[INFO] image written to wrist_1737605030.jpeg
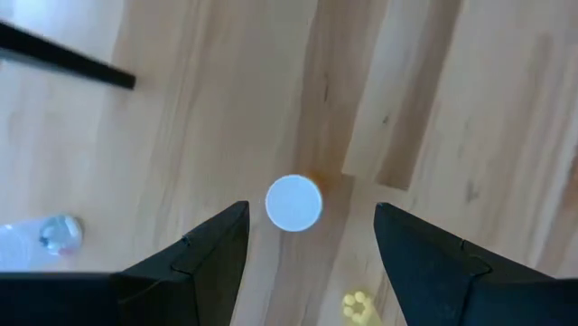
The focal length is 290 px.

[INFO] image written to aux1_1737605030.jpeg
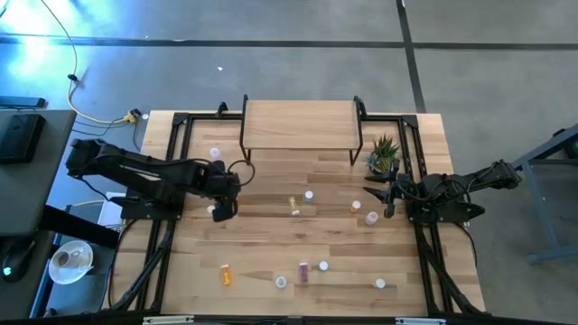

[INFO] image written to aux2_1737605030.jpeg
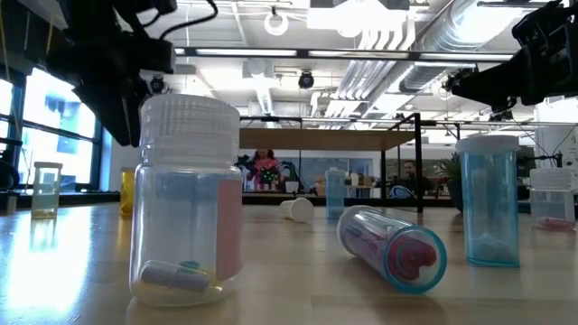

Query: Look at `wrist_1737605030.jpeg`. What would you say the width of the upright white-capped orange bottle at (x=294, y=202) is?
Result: 1.1 inches
